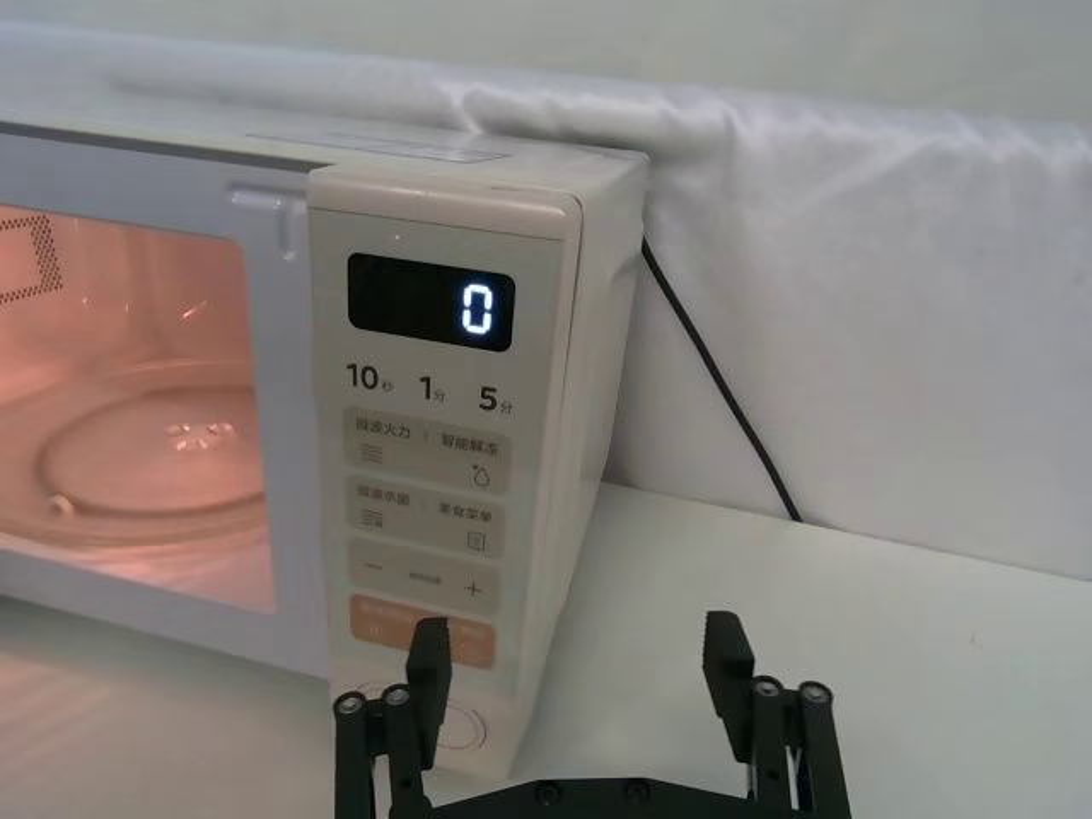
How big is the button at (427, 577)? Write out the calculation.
Physical size ≈ 5.8 cm
Opposite edges: (350, 558), (499, 595)
Size in the image = √((499 − 350)² + (595 − 558)²) = 154 px
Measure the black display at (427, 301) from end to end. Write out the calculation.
Physical size ≈ 5.2 cm
Opposite edges: (349, 290), (513, 314)
Size in the image = √((513 − 349)² + (314 − 290)²) = 166 px
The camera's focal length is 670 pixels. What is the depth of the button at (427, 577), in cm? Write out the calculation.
Depth = focal length × physical size ÷ size in the image = 670 × 5.8 ÷ 154 = 25.2 cm
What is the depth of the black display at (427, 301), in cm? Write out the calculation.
Depth = focal length × physical size ÷ size in the image = 670 × 5.2 ÷ 166 = 21.0 cm
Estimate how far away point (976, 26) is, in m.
0.465
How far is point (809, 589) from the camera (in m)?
0.450
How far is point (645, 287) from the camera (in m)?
0.482
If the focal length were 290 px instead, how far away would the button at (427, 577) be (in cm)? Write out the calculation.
Depth = focal length × physical size ÷ size in the image = 290 × 5.8 ÷ 154 = 10.9 cm
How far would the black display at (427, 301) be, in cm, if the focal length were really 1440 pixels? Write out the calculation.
Depth = focal length × physical size ÷ size in the image = 1440 × 5.2 ÷ 166 = 45.1 cm
